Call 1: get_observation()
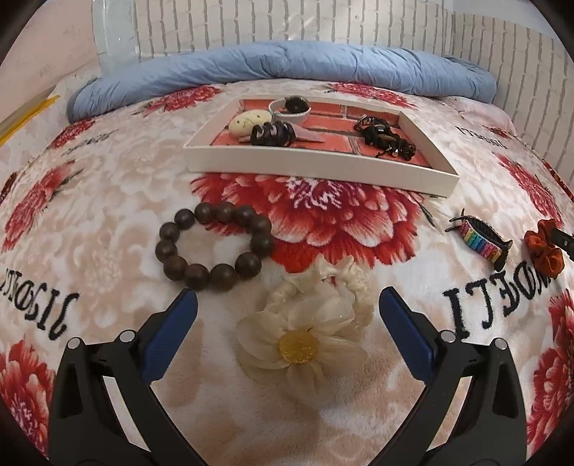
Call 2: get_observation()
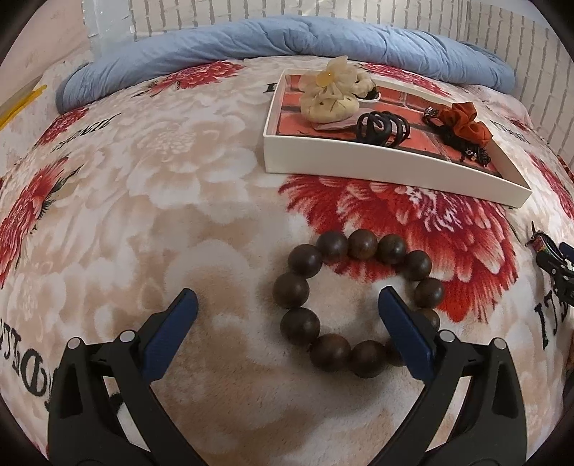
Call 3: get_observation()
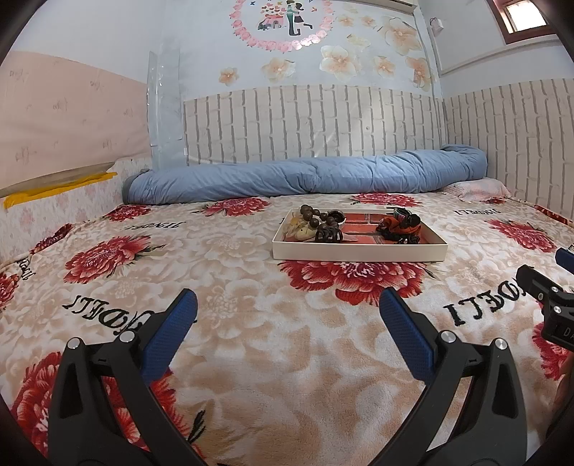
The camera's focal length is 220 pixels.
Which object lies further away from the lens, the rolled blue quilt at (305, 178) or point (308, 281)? rolled blue quilt at (305, 178)
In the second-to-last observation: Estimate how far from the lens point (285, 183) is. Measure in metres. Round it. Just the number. 0.17
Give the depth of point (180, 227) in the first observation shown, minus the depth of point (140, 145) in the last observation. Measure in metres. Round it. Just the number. -0.92
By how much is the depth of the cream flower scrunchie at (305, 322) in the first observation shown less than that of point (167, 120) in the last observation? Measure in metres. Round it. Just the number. 1.12
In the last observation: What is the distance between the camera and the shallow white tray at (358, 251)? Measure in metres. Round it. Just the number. 0.36
